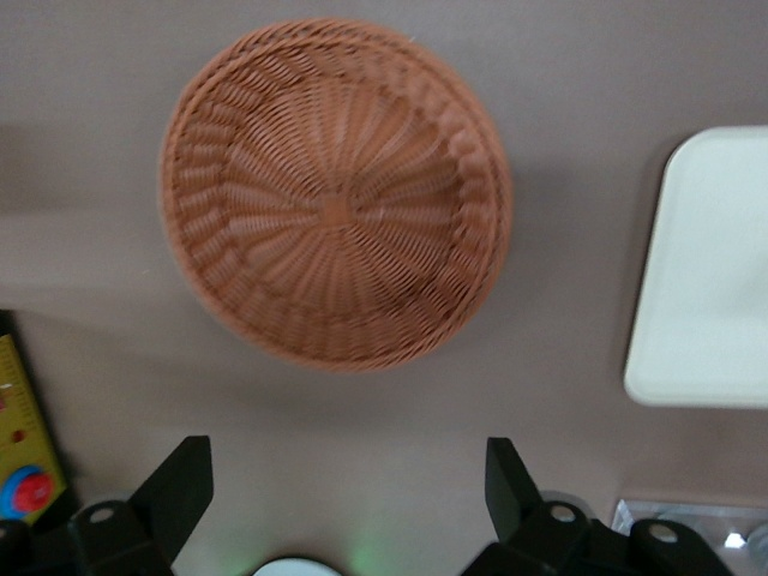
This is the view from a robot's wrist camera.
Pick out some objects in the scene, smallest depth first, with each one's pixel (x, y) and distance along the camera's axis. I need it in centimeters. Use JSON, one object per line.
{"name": "brown wicker basket", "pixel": [334, 191], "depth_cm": 41.7}
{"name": "white plastic tray", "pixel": [700, 337], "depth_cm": 44.8}
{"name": "yellow box with button", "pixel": [31, 478], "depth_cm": 53.5}

